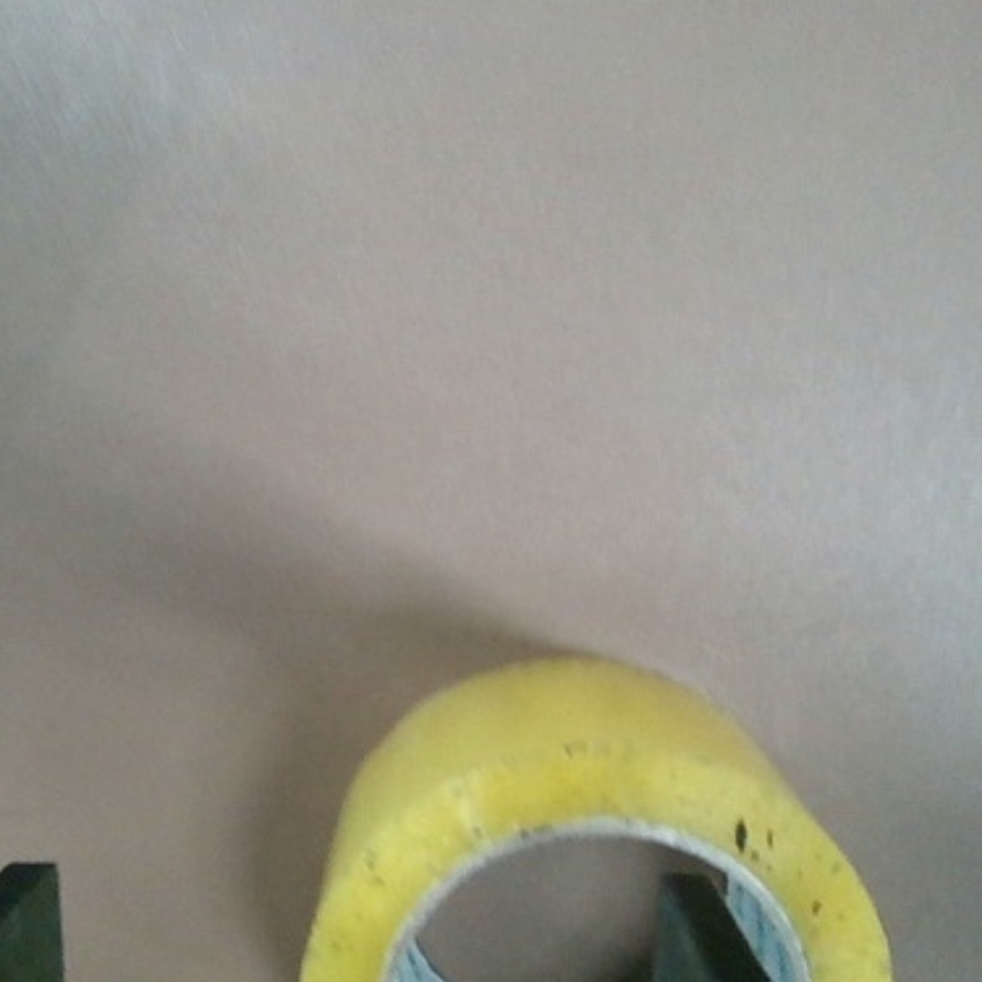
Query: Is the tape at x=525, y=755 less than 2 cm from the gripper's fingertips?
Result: No.
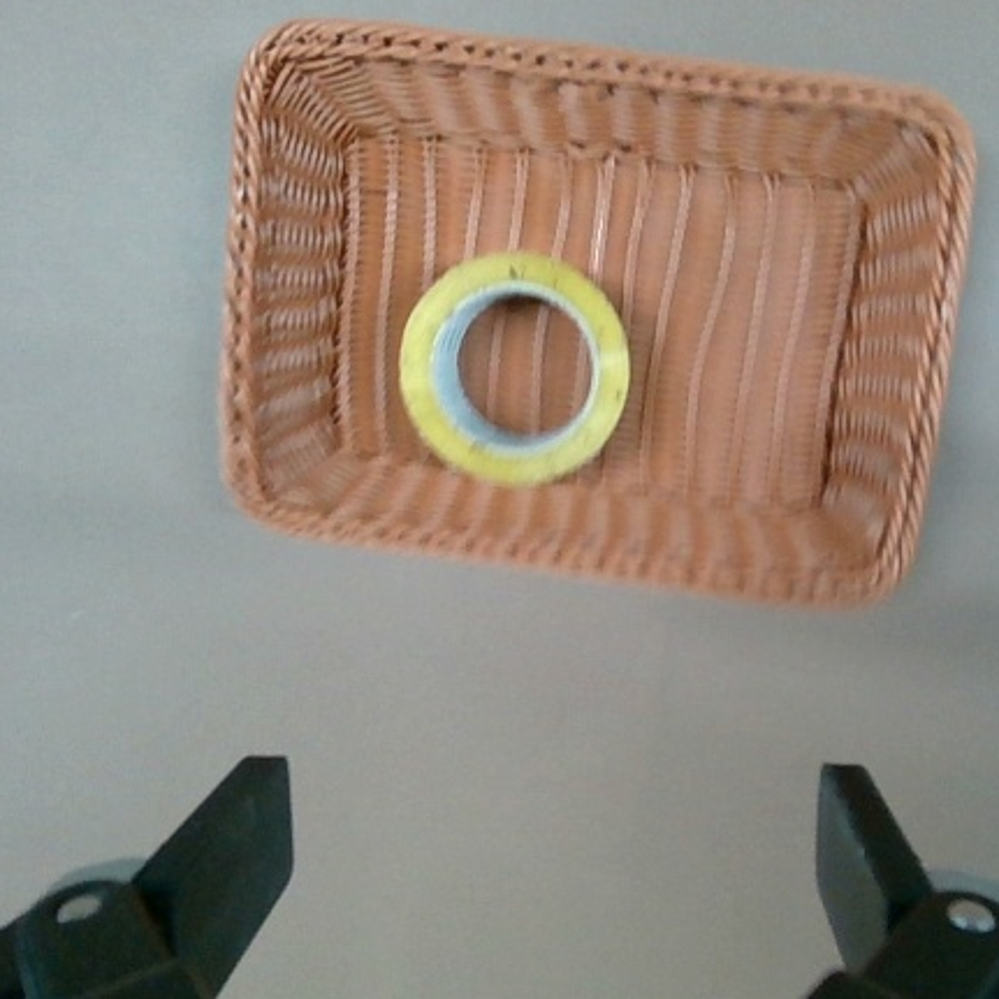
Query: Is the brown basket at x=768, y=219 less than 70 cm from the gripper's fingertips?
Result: Yes.
